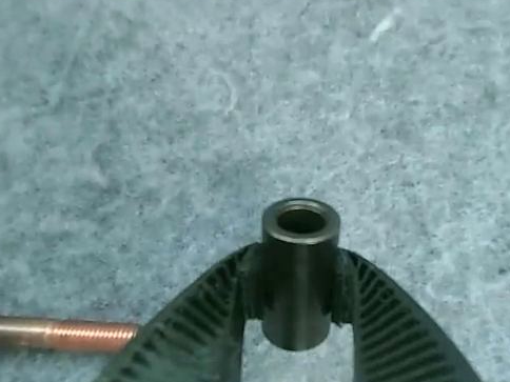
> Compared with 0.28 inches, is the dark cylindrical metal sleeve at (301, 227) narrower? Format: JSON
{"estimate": false}
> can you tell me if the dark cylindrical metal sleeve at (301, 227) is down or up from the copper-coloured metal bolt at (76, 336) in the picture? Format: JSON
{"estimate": "up"}
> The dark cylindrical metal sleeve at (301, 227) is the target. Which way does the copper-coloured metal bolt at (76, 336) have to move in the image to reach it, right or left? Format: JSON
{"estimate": "right"}
